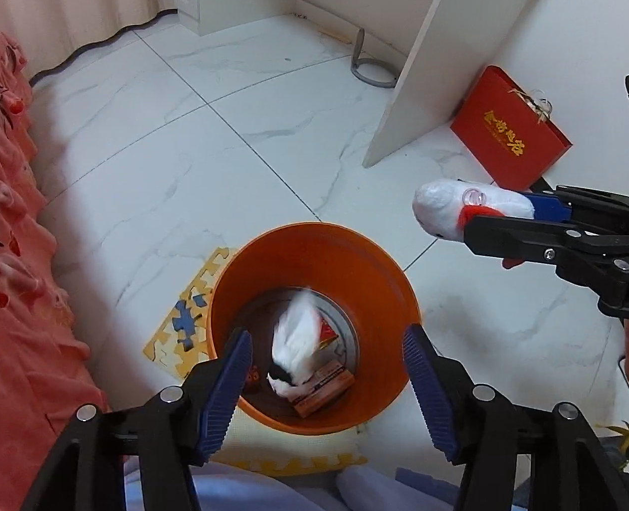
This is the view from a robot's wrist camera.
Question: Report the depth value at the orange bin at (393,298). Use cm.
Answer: 36.4 cm

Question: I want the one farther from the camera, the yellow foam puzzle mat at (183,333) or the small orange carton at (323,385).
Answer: the yellow foam puzzle mat

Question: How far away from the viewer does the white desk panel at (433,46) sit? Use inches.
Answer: 20.0 in

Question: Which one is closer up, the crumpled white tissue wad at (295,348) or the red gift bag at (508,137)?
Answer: the crumpled white tissue wad

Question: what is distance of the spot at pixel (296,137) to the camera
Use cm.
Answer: 86.6 cm

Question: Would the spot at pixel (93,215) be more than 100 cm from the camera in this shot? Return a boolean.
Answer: false

